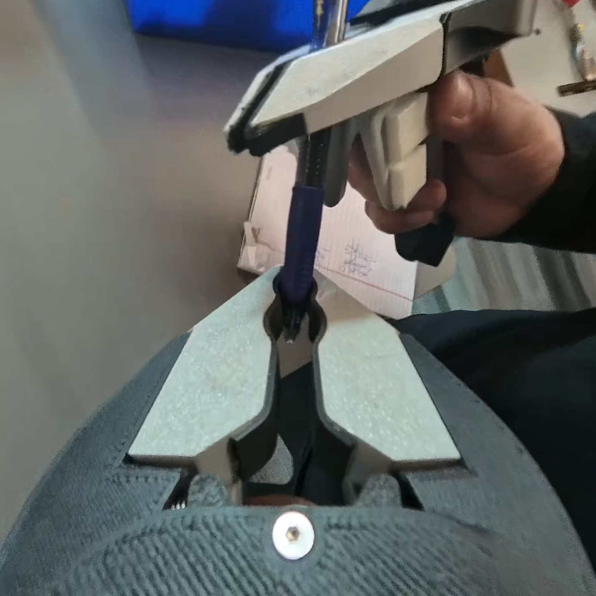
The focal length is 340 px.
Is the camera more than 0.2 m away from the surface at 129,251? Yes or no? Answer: Yes
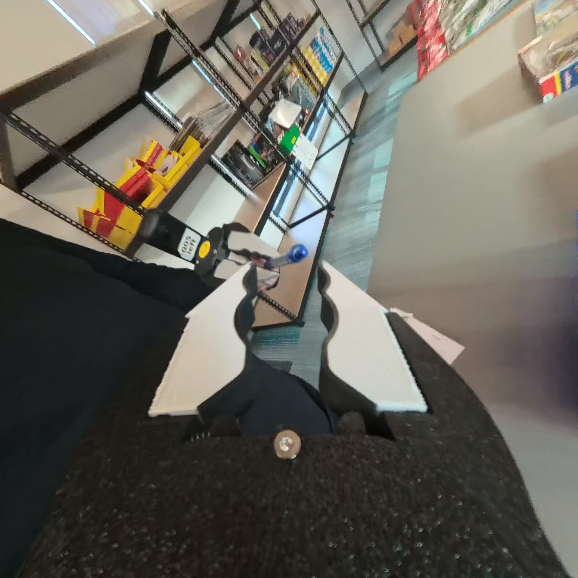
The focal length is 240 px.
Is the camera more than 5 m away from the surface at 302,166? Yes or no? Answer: No
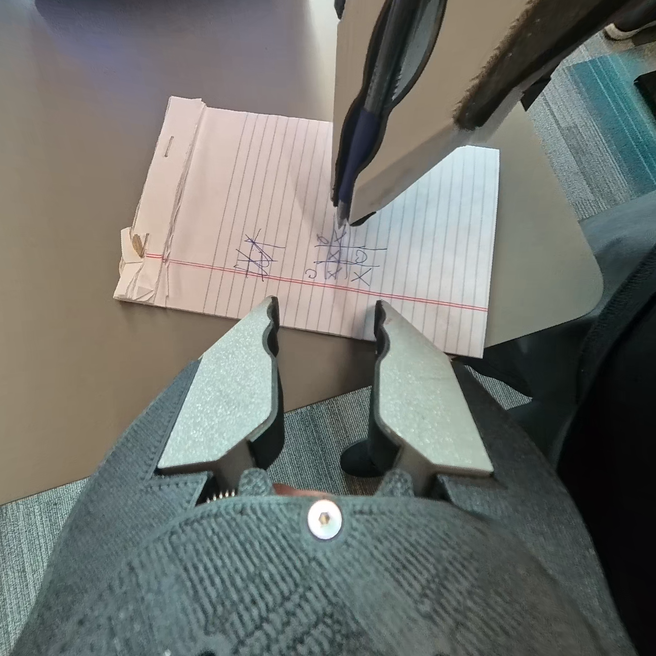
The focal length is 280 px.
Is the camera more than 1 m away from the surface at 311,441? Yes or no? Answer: No
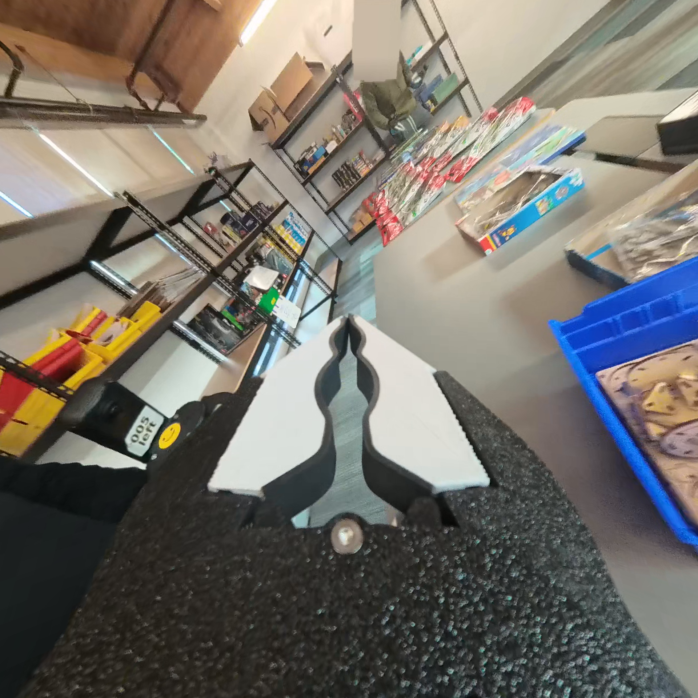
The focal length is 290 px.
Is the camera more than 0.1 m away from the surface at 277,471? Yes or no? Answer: No
